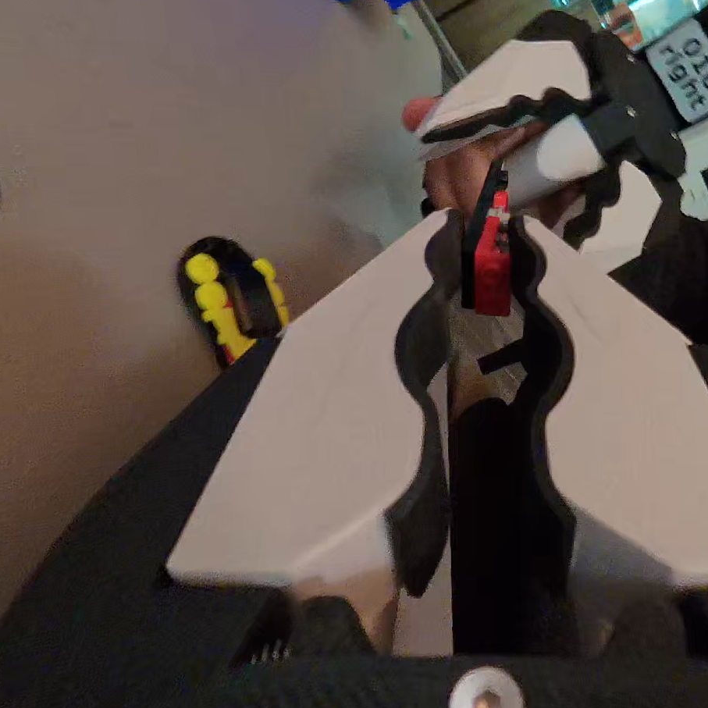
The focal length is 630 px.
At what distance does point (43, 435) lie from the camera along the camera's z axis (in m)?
0.145

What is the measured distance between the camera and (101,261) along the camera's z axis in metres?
0.171

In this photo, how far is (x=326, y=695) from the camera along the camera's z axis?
56 mm

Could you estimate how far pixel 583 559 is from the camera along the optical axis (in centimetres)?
7.0

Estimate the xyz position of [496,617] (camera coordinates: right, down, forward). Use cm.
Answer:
(5.5, 9.2, 23.0)

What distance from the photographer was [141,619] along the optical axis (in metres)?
0.069

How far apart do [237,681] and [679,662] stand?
0.037 metres

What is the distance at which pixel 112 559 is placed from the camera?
7.5cm

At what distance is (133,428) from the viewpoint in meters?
0.161

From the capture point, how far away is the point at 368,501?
0.075m

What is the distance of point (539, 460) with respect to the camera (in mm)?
75

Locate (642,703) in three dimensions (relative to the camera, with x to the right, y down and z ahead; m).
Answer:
(0.024, 0.028, 0.050)

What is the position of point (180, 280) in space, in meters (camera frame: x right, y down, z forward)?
(-0.044, -0.022, 0.188)
